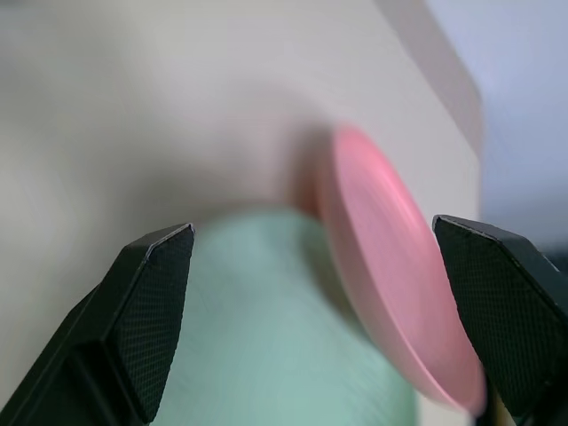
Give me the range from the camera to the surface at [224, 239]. 187 millimeters
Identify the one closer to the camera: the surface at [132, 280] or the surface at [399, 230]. The surface at [132, 280]
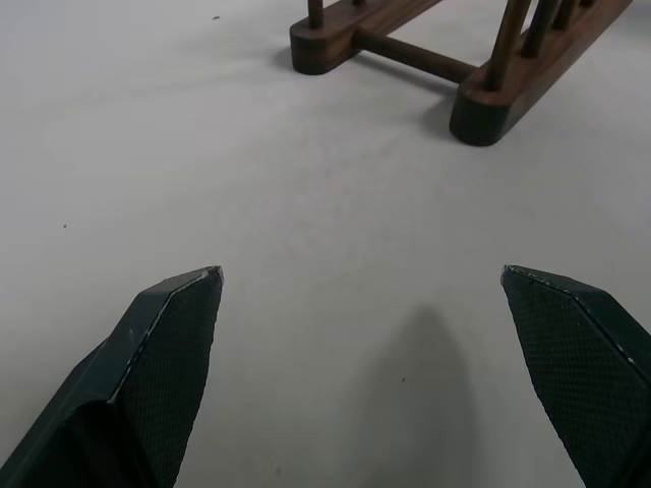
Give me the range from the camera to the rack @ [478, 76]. 170 millimeters
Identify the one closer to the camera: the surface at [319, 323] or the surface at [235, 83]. The surface at [319, 323]
